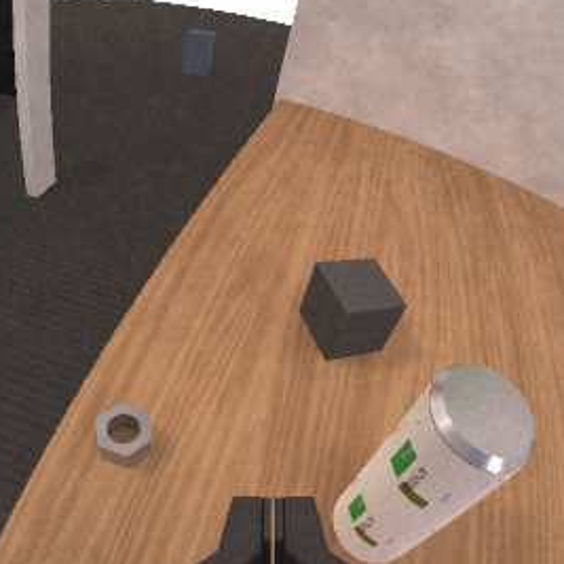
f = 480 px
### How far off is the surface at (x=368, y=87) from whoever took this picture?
The surface at (x=368, y=87) is at a depth of 69.9 centimeters.

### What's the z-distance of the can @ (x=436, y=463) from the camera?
The camera is separated from the can @ (x=436, y=463) by 17.2 centimeters.

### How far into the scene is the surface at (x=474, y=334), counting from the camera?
The camera sees the surface at (x=474, y=334) at a depth of 41.8 centimeters.

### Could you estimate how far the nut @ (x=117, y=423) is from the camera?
The camera's distance to the nut @ (x=117, y=423) comes out to 27.0 centimeters.

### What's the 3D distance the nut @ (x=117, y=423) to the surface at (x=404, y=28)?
A straight line from the nut @ (x=117, y=423) to the surface at (x=404, y=28) would be 64.4 centimeters long.

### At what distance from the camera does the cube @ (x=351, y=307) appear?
Along the camera's viewing axis, the cube @ (x=351, y=307) is 32.6 centimeters out.

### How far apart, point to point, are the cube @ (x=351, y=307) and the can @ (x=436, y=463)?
As the crow flies, the cube @ (x=351, y=307) to the can @ (x=436, y=463) is 16.3 centimeters.

